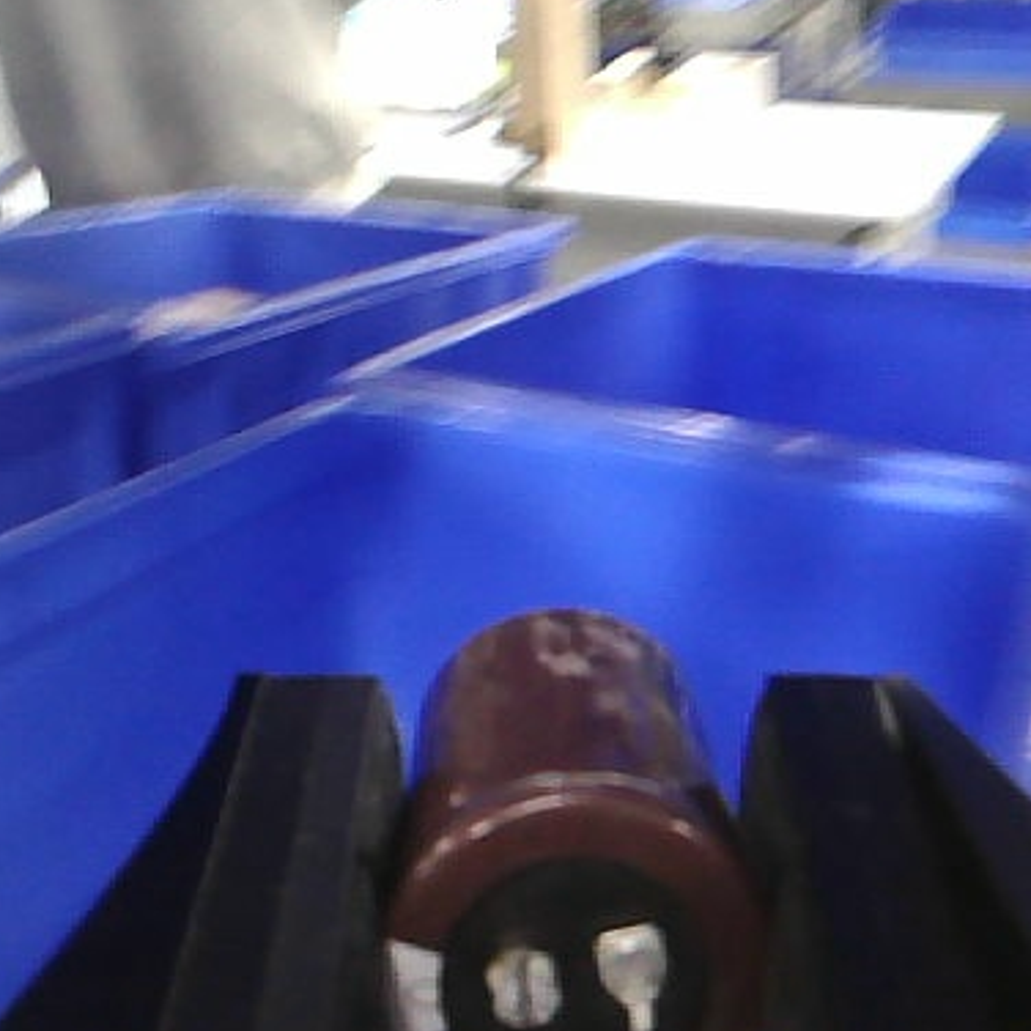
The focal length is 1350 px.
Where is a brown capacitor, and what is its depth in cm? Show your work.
Pixel: (574, 917)
Opposite edges: (401, 859), (741, 859)
Size in the image = 741 - 401 = 340 px
Real size ≈ 2.6 cm
Distance = focal length · real size / size in the image = 1350 · 2.6 / 340 = 10.3 cm
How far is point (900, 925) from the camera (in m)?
0.088
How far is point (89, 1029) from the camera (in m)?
0.076
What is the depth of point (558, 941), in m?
0.106
